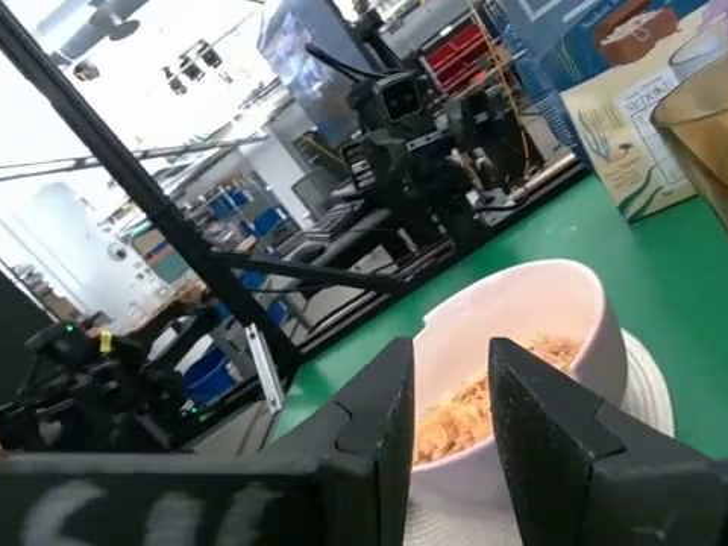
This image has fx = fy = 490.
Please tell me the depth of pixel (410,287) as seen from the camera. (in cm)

84.6cm

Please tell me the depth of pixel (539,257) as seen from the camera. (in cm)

63.8cm

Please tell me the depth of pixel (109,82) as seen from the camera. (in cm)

424.0cm

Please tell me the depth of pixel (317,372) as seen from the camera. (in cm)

80.6cm

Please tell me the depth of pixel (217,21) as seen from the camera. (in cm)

428.1cm

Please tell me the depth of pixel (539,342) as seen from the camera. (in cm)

34.6cm

